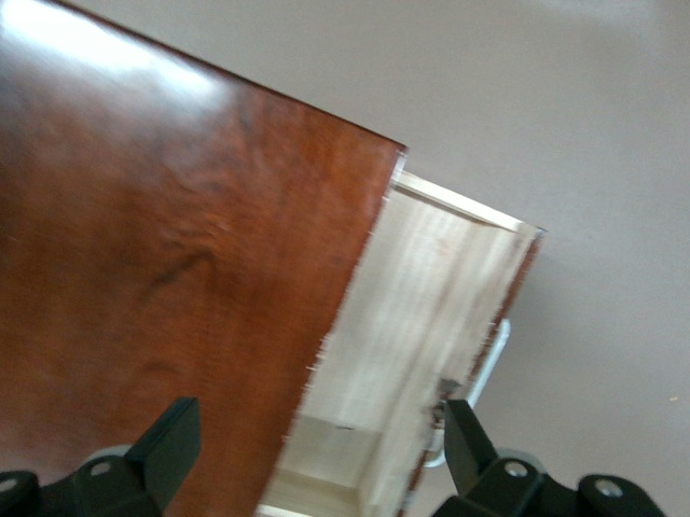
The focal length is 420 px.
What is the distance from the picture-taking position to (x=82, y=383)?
0.296 metres

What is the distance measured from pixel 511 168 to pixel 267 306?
0.352m

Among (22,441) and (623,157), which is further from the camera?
(623,157)

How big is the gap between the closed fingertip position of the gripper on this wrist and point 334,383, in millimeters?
264

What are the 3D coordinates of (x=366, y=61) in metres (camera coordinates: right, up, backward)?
(0.019, 0.223, -0.460)

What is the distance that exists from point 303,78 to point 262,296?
0.283 m

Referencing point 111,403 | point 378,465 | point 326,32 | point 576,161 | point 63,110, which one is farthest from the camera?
point 576,161

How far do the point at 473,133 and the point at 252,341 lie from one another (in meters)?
0.351

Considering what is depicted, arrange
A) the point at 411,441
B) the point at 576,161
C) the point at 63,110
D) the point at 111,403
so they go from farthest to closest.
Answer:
1. the point at 576,161
2. the point at 411,441
3. the point at 111,403
4. the point at 63,110

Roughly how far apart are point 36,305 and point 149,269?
0.082 metres

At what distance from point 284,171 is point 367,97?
239 millimetres

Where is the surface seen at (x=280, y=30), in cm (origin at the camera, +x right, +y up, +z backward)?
(-7.3, 25.1, -44.8)

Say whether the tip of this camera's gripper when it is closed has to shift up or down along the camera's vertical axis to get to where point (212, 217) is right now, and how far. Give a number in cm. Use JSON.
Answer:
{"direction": "up", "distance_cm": 9.3}

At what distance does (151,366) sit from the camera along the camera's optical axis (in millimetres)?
296

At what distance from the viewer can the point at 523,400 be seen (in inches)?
21.95

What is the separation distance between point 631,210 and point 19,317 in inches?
24.75

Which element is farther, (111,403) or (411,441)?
(411,441)

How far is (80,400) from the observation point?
0.978 ft

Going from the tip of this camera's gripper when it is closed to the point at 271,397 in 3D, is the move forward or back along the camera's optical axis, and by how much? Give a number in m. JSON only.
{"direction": "forward", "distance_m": 0.143}

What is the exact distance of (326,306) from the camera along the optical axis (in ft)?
0.971

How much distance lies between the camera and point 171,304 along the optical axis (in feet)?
0.945

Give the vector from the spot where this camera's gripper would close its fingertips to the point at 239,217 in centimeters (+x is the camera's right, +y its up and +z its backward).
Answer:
(-6.2, 9.3, -11.5)

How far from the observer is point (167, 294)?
287 millimetres

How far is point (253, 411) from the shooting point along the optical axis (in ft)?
1.011

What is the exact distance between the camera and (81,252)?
0.909ft

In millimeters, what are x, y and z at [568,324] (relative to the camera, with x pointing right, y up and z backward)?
(286, -80, -540)

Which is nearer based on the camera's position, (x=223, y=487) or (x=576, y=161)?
(x=223, y=487)
